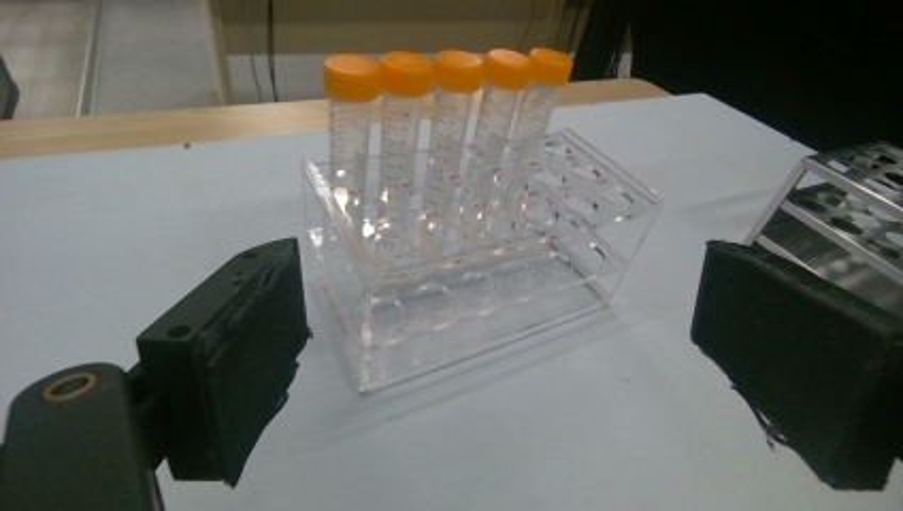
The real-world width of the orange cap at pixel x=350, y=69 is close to 1.9cm.
